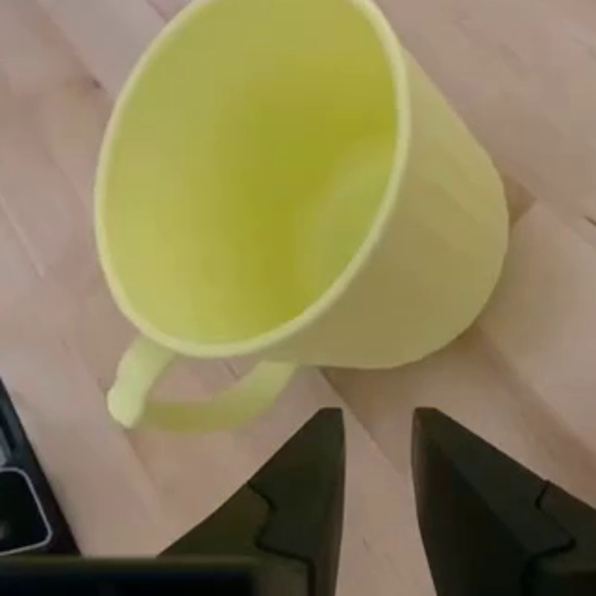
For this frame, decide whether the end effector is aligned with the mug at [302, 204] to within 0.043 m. yep
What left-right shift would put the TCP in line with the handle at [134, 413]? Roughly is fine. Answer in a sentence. That's 0.06 m to the left.
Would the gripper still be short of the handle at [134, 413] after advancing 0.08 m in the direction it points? nope
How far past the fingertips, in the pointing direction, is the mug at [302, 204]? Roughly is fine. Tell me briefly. Around 0.10 m to go.
